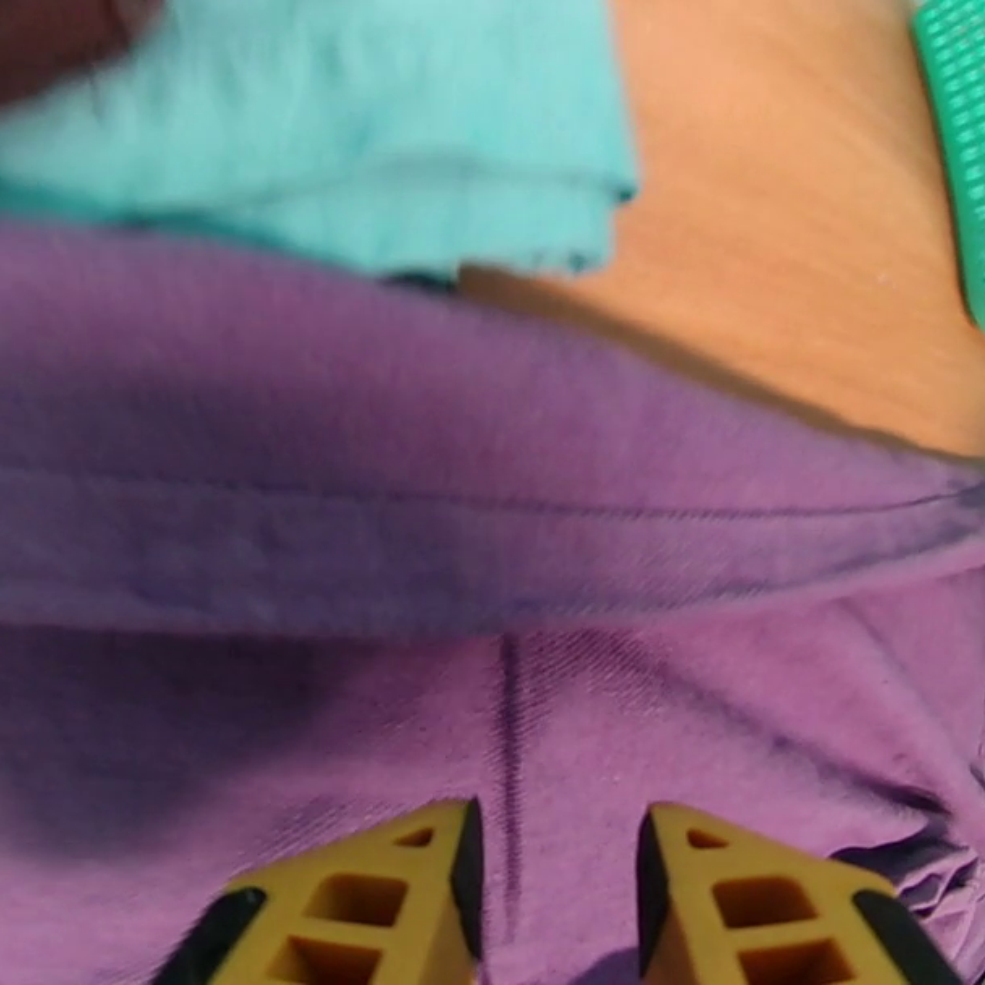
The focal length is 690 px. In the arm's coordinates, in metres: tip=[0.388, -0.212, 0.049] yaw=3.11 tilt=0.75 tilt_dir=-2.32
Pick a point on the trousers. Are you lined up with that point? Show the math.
Trousers: pixel (446, 535)
Spot straight below the gripper: (468, 758)
Offset right in the picture ≈ -0.007 m
Offset up in the picture ≈ 0.043 m
Picture right, in the arm's axes = (cos(yaw), sin(yaw)) = (cos(3.11), sin(3.11)) = (-1.000, 0.032)
Picture up, in the arm's axes = (-sin(yaw), cos(yaw)) = (-0.032, -1.000)
Move = offset right · picture right + offset up · picture up = -0.007 · (-1.000, 0.032) + 0.043 · (-0.032, -1.000) = (0.006, -0.043) m
New position = tip + move = (0.388, -0.212) + (0.006, -0.043) = (0.394, -0.255) m
Length of the move = √(0.006² + (-0.043)²) = 0.043 m
Lined up (within 0.02 m)? 0.043 ≥ 0.02, so no
